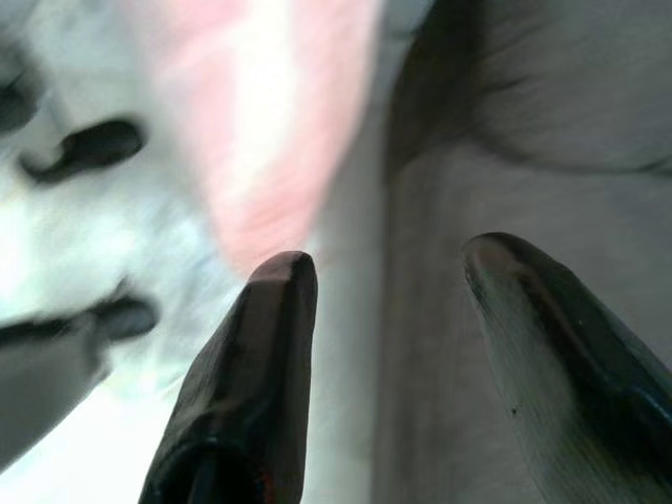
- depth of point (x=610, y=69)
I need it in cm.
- 26.4 cm
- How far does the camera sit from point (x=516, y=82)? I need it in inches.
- 11.4 in
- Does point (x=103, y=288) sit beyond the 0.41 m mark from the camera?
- yes
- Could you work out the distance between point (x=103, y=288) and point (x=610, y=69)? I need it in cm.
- 69.2 cm
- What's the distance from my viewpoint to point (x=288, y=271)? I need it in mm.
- 81 mm
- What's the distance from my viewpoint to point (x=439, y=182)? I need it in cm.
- 41.4 cm
